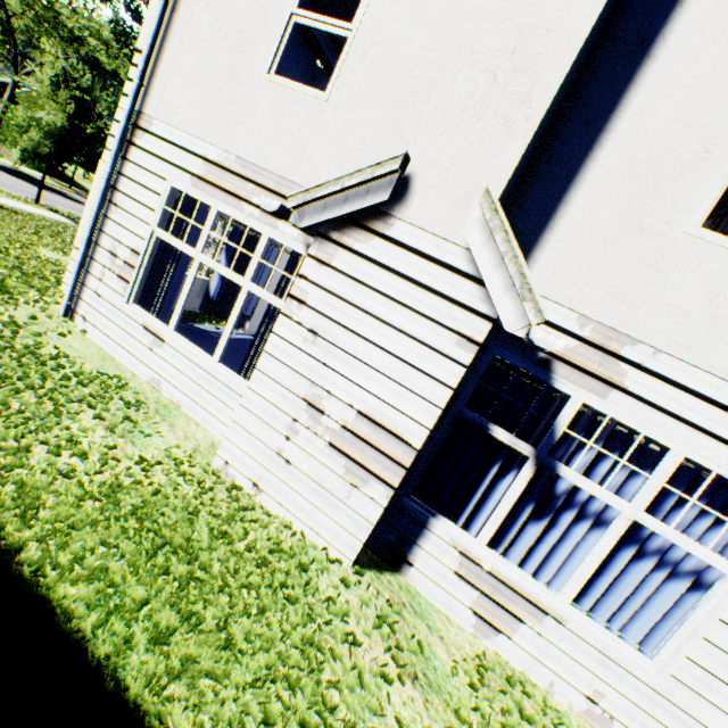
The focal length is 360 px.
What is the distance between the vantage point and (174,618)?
8.19 feet

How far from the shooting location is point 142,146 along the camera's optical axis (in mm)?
5383

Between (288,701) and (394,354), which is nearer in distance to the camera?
(288,701)

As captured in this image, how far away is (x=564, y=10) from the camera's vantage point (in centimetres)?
297

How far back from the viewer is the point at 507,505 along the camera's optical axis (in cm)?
386

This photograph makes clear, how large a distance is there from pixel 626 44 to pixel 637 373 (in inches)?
119

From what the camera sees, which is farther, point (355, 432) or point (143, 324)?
point (143, 324)

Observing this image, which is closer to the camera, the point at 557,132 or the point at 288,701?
the point at 288,701

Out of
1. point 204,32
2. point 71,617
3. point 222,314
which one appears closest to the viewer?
point 71,617

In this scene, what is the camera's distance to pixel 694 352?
3.24 metres

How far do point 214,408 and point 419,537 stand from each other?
3.19m

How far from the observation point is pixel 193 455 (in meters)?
4.38

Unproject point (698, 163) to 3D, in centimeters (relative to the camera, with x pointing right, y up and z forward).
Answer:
(293, 175, 318)

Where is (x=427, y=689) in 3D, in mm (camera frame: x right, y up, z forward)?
(523, -2700, 3016)

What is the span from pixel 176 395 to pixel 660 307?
588 centimetres

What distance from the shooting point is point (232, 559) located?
3.02 m

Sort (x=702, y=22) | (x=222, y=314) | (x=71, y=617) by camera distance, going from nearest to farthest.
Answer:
1. (x=71, y=617)
2. (x=702, y=22)
3. (x=222, y=314)

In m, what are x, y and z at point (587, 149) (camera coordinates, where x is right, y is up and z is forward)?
(2.13, 2.04, 3.46)

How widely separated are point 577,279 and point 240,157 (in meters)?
4.35

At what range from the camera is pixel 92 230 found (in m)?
5.67

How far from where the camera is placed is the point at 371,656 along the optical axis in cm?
298

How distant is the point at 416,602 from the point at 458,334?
293cm

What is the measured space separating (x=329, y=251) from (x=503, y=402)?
249cm
